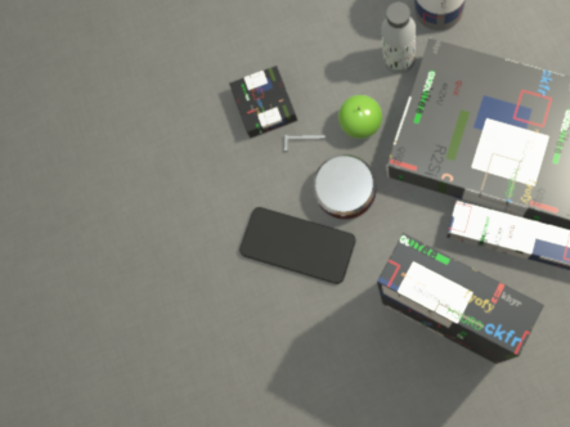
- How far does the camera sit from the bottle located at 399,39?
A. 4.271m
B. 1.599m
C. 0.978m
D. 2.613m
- C. 0.978m
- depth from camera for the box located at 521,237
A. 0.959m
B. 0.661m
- A. 0.959m
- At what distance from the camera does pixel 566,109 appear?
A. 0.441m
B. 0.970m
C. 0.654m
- B. 0.970m
